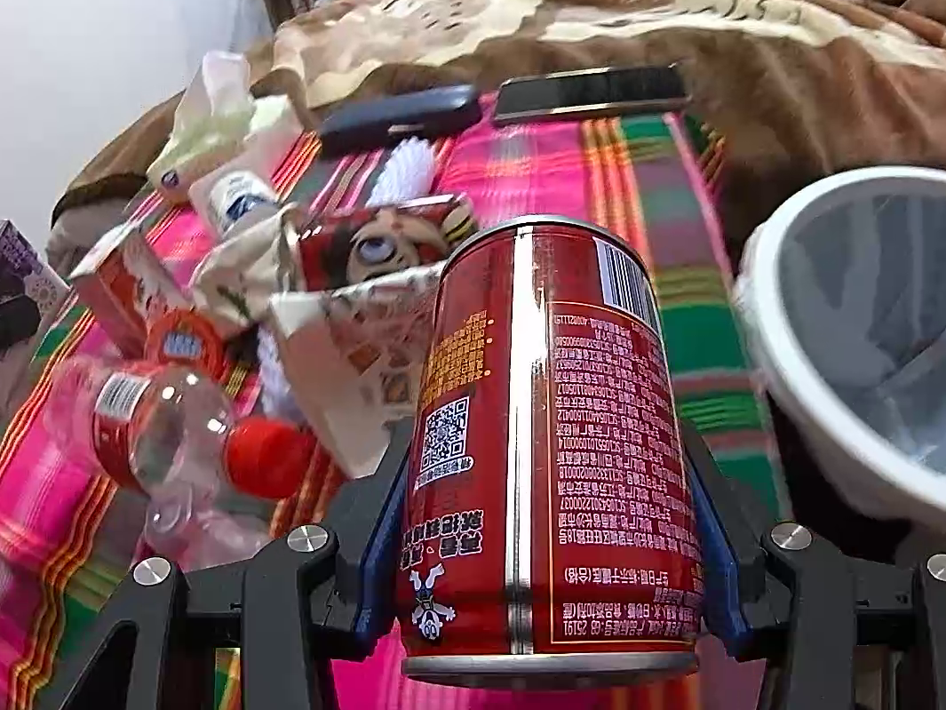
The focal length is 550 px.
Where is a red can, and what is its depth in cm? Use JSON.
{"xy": [552, 563], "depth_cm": 6.6}
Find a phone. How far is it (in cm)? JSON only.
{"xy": [586, 94], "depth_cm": 41.6}
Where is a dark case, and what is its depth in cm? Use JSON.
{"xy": [428, 115], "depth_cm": 41.3}
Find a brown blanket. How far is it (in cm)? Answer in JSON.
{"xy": [818, 42], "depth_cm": 58.2}
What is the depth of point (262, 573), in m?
0.064
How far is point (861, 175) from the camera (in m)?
0.284
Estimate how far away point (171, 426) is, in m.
0.169
